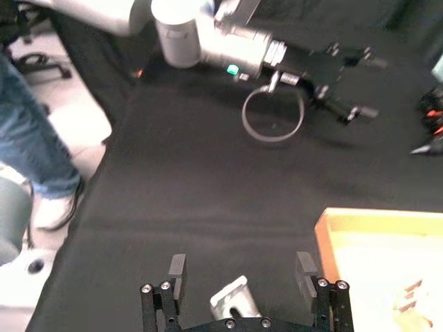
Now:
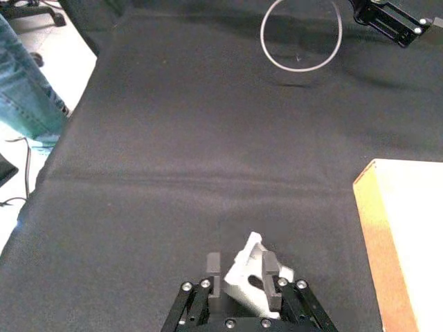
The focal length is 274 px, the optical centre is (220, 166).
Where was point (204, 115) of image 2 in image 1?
[200, 173]
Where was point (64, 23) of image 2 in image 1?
[70, 76]
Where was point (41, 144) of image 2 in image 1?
[47, 188]
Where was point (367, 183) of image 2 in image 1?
[322, 227]
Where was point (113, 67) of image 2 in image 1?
[128, 135]
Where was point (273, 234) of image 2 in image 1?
[254, 267]
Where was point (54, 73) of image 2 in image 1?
[59, 121]
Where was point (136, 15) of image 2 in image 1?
[145, 91]
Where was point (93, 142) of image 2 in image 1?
[115, 197]
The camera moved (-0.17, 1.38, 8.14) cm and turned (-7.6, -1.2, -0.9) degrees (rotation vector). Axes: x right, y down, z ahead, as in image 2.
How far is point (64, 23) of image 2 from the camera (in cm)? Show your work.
In image 1: (70, 76)
Lens distortion: small
Corrected for the turn = (70, 76) rotated by (7.6, 1.2, 0.9) degrees = (71, 32)
Shift in y = 32 - 23 = 9 px, too small to triangulate
Estimated depth ≈ 156.2 cm
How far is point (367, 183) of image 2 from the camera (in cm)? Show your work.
In image 1: (322, 227)
Lens distortion: small
Corrected for the turn = (322, 227) rotated by (7.6, 1.2, 0.9) degrees = (326, 192)
Shift in x = 326 - 367 = -41 px
Pixels from centre = 326 - 220 = 106 px
Depth = (focal length * move right - pixels from centre * move ahead) / shift = (274 * (-0.17) - 106 * 8.14) / (-41) = (-46.58 - 862.84) / (-41) = -909.42 / (-41) = 22.2 cm
